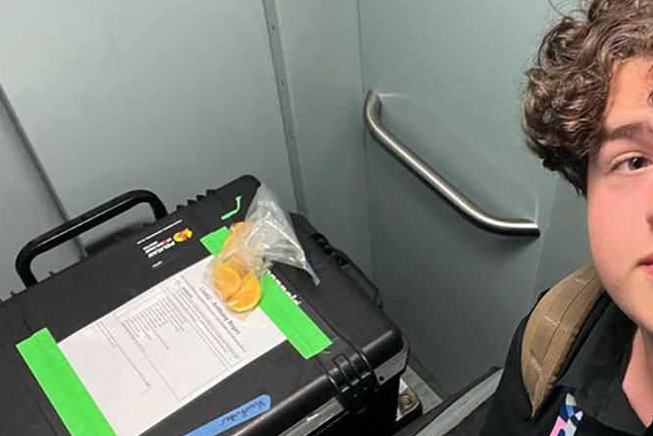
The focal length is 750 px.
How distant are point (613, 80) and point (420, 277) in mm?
918

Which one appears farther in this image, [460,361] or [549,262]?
[460,361]

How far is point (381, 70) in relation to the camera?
1.26 m

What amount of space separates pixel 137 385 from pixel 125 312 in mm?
111

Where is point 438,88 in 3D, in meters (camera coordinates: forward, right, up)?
(1.12, 0.17, 0.19)

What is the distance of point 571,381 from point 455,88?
0.51 metres

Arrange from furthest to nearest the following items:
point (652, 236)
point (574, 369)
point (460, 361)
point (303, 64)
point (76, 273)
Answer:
point (460, 361)
point (303, 64)
point (76, 273)
point (574, 369)
point (652, 236)

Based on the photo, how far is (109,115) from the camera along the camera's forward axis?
1.09 m

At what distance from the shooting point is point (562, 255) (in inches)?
41.1

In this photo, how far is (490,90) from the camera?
1015 millimetres

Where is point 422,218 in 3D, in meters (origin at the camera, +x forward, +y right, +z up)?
(1.35, 0.17, 0.00)

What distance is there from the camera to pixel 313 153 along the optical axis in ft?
4.48

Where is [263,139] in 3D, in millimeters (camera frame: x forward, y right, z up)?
(1303, -105, 132)

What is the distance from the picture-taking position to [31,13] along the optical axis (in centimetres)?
95

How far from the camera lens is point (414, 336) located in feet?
5.40

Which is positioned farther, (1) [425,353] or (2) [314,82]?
(1) [425,353]

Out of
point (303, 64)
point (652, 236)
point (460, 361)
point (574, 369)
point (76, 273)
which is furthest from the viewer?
point (460, 361)

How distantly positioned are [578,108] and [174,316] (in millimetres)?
546

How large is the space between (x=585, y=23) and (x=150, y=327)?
590 mm

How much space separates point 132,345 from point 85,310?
0.09 m

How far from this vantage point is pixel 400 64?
119 centimetres

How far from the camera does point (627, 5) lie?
2.06 feet

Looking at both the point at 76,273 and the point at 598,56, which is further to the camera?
the point at 76,273
